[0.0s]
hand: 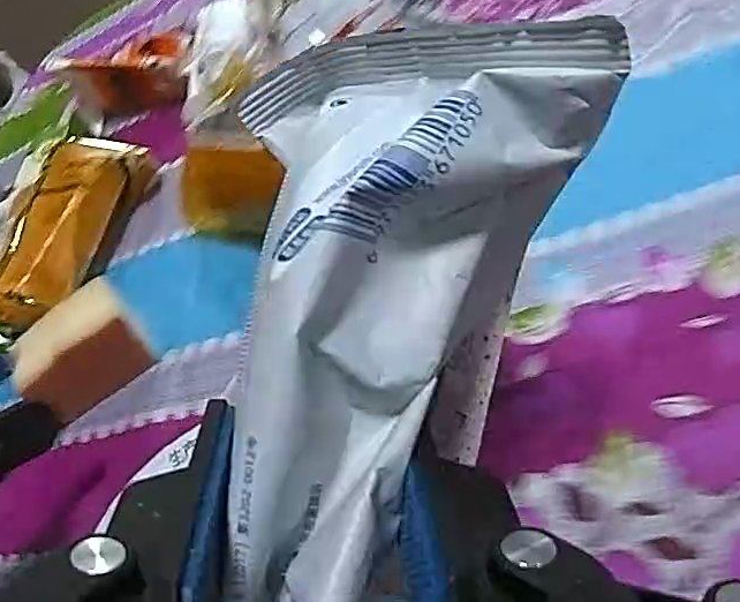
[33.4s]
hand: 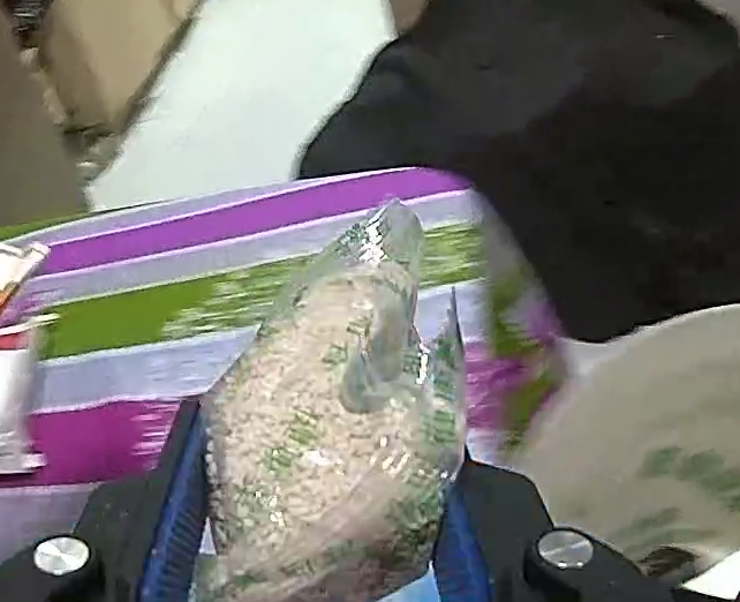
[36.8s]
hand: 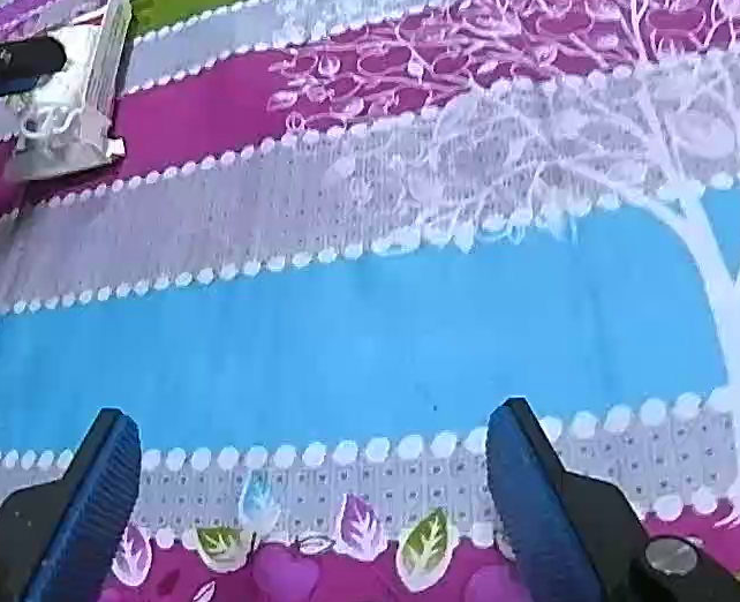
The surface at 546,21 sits 9.8 inches from the camera.
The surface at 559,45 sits 9.5 inches from the camera.
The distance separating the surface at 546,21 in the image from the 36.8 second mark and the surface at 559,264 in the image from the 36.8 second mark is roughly 4.4 inches.
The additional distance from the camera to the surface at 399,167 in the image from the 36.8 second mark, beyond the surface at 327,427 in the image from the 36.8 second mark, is 1.7 inches.
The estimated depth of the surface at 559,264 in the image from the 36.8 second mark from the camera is 7.6 inches.
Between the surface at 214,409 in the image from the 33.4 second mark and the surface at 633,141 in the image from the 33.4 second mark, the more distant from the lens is the surface at 633,141 in the image from the 33.4 second mark.
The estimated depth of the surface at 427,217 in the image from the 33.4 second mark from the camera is 20.2 inches.
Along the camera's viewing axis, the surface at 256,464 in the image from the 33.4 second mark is 4.5 inches out.
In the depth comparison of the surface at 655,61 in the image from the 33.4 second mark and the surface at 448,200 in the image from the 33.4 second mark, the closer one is the surface at 448,200 in the image from the 33.4 second mark.
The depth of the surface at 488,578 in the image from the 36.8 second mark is 6.1 inches.
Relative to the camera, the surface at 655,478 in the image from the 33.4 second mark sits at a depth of 14.9 inches.
